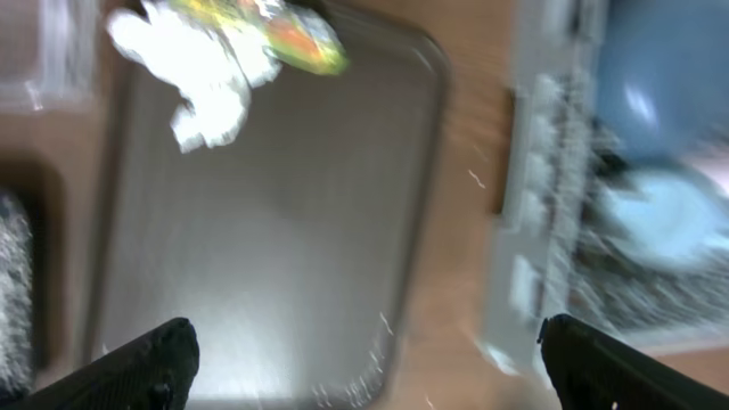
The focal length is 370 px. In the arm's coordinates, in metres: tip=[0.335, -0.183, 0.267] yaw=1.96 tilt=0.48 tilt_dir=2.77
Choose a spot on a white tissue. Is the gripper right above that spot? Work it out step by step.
White tissue: at (213, 72)
Where the gripper would land: (268, 208)
Offset right in the picture ≈ -0.046 m
Offset up in the picture ≈ 0.118 m
Picture right, in the arm's axes = (cos(yaw), sin(yaw)) = (cos(1.96), sin(1.96)) = (-0.379, 0.925)
Picture up, in the arm's axes = (-sin(yaw), cos(yaw)) = (-0.925, -0.379)
Move = offset right × picture right + offset up × picture up = -0.046 × (-0.379, 0.925) + 0.118 × (-0.925, -0.379) = (-0.092, -0.087) m
Goal = tip + move = (0.335, -0.183) + (-0.092, -0.087) = (0.243, -0.270) m
Distance to move = √((-0.092)² + (-0.087)²) = 0.127 m
Lined up (within 0.02 m)? 0.127 ≥ 0.02, so no
